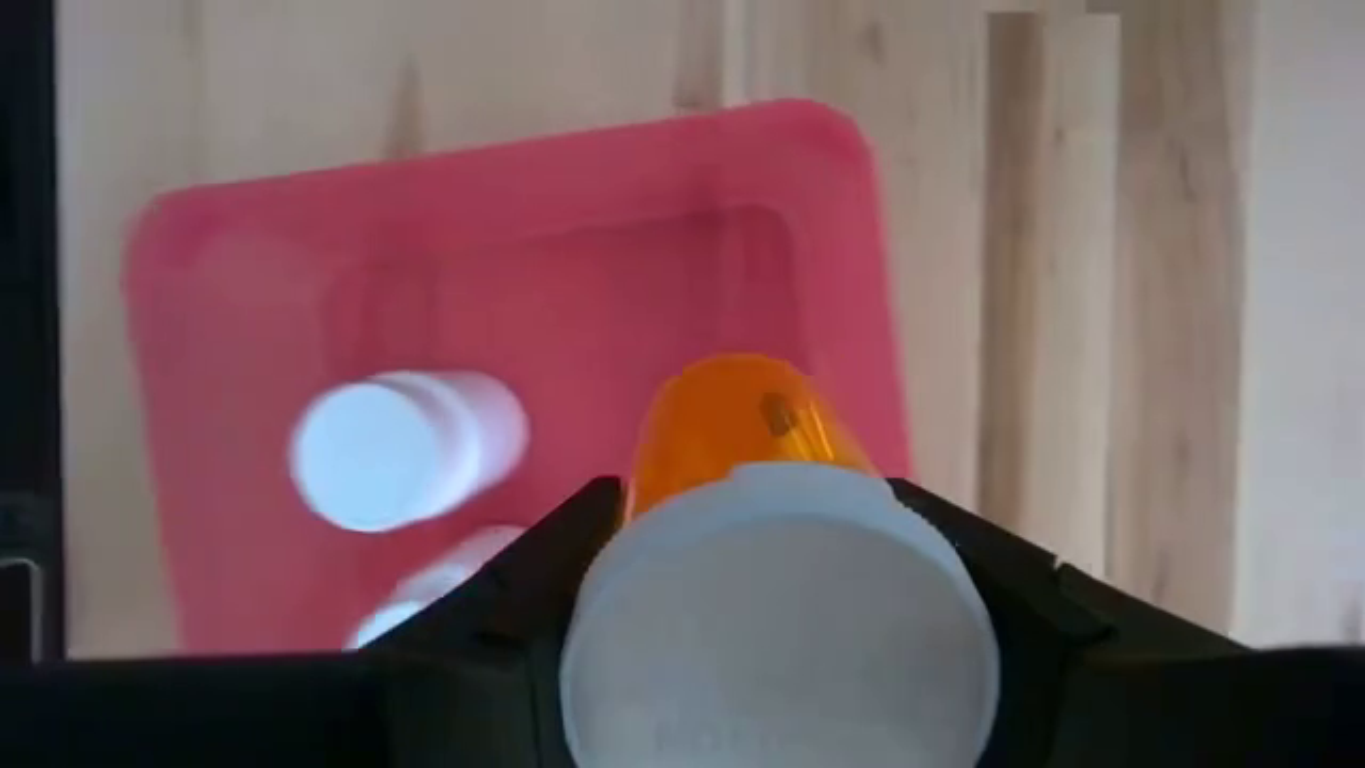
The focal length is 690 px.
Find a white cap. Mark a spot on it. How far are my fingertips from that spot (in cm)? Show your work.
Where the fingertips would meet: at (761, 503), depth ≈ 10.9 cm
White cap: at (779, 643), depth ≈ 6.7 cm
Forward = object depth - fingertip depth = 6.7 - 10.9 = -4.2 cm
Right of the fingertips ≈ -0.2 cm
Down from the fingertips ≈ 0.7 cm
Straight-line distance = sqrt(forward^2 + right^2 + down^2) = sqrt((-4.2)^2 + (-0.2)^2 + 0.7^2) = 4.3 cm
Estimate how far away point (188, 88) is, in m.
0.231
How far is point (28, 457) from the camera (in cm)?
23.3
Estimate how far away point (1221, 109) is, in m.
0.227
